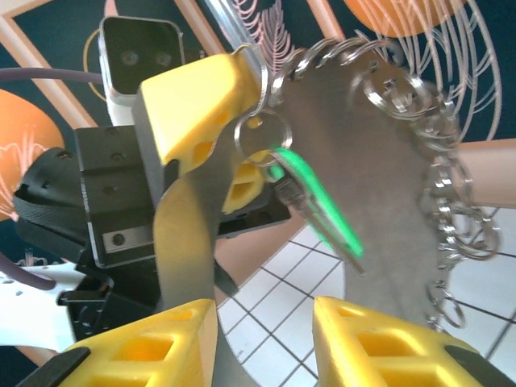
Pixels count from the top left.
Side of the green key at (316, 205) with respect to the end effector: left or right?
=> right
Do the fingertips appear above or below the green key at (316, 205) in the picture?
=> below
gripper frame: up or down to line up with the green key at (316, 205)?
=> up
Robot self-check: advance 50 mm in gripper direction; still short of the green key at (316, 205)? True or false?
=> false
